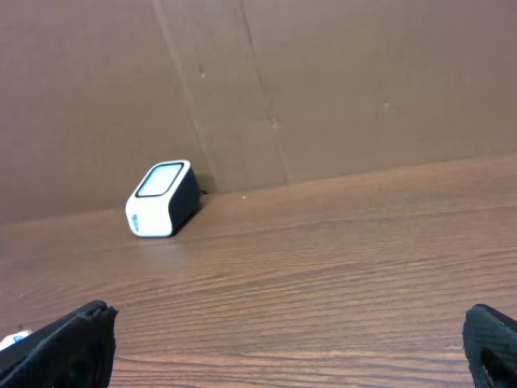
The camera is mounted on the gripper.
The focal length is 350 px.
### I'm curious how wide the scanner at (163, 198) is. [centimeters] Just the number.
14.2

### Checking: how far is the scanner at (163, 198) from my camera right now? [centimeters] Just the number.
55.5

